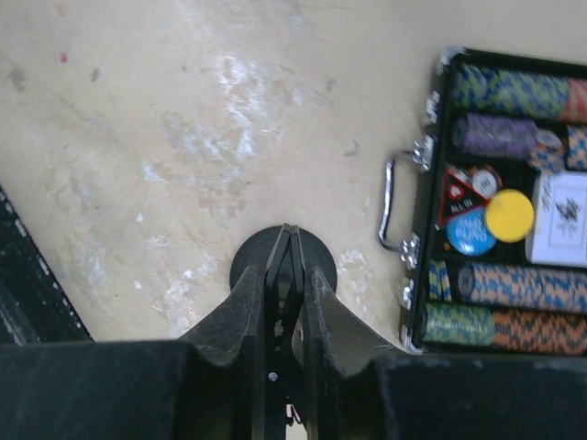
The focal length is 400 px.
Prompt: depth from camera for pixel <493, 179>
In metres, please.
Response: 0.406

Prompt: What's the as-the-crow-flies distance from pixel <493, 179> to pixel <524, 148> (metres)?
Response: 0.042

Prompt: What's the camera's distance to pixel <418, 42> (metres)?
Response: 0.410

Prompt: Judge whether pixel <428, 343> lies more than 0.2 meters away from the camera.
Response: yes

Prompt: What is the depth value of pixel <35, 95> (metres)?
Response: 0.397

